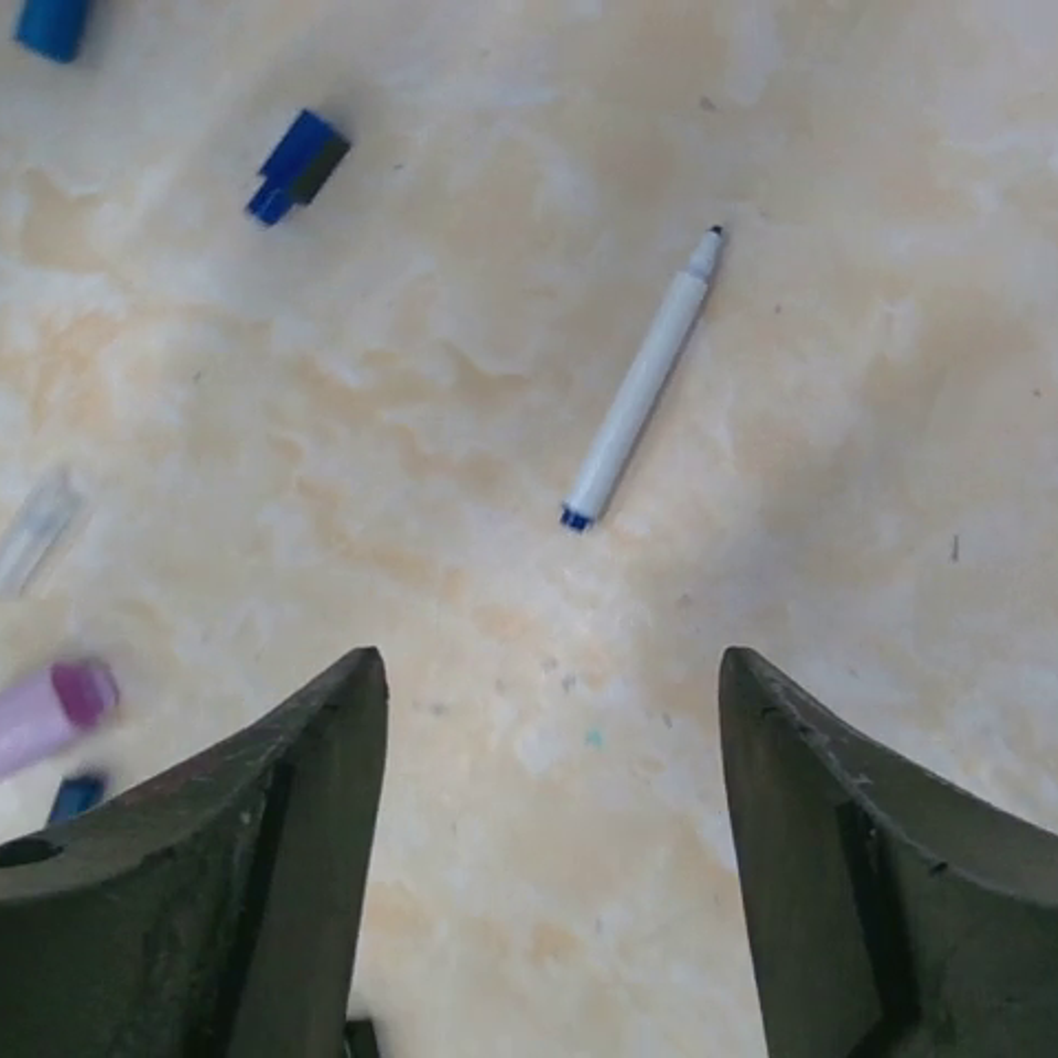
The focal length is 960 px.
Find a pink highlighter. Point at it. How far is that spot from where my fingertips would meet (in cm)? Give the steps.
Where the fingertips would meet: pixel (554, 667), depth ≈ 14.9 cm
Pink highlighter: pixel (31, 721), depth ≈ 28.0 cm
Ahead = object depth − fingertip depth = 28.0 − 14.9 = 13.1 cm
Right of the fingertips ≈ -15.8 cm
Down from the fingertips ≈ 3.5 cm
Straight-line distance = √(ahead² + right² + down²) = √(13.1² + (-15.8)² + 3.5²) = 20.8 cm
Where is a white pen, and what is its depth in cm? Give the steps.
Pixel: (640, 386)
Edges: (573, 528), (720, 224)
Size in the image = √((720 − 573)² + (528 − 224)²) = 338 px
Actual size ≈ 8.6 cm
Distance = focal length × actual size / size in the image = 960 × 8.6 / 338 = 24.4 cm
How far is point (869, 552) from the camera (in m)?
0.239
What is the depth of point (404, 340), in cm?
26.7
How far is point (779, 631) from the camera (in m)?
0.245
